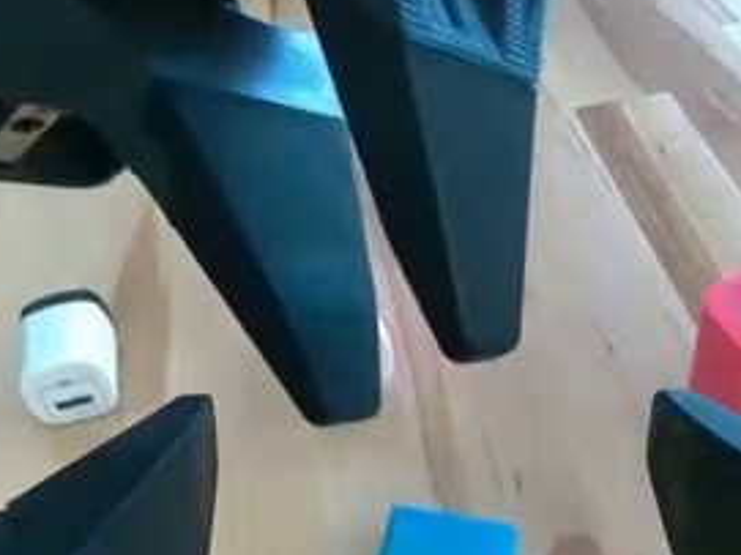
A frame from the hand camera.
Input: Determine whether the white adapter near (66, 329) is narrower than 13 mm. Yes or no?
Output: No.
Input: what is distance of the white adapter near (66, 329) to the camera
No need to be exact. Reply in plain English.
Output: It's roughly 293 mm from the lens.
Input: Sanity check: how long is the white adapter near (66, 329) really? No need to be exact. Reply in plain English.
Output: My estimate is 43 mm.
